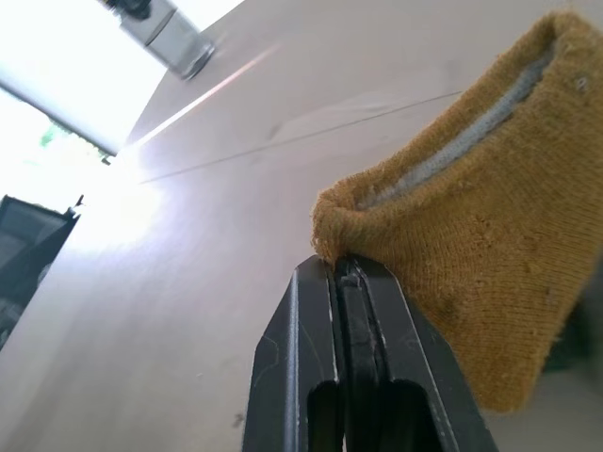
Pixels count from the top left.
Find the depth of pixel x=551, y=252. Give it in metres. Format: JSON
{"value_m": 0.085}
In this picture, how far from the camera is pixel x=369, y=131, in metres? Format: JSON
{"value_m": 0.258}
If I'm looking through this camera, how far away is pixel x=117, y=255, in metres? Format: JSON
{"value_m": 0.456}
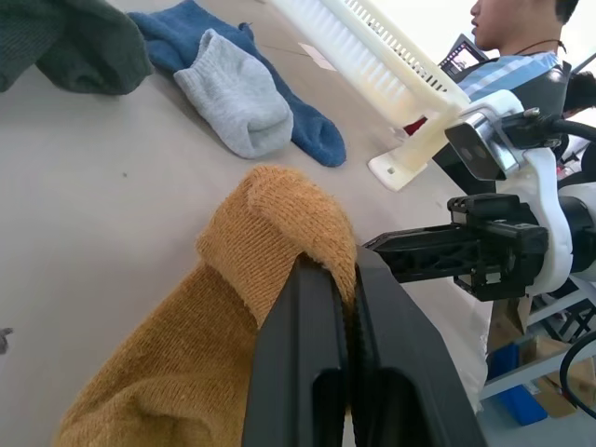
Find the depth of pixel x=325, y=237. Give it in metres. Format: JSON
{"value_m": 0.078}
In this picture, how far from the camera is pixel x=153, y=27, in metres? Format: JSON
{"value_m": 0.265}
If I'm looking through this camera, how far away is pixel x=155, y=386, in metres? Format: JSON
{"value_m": 0.109}
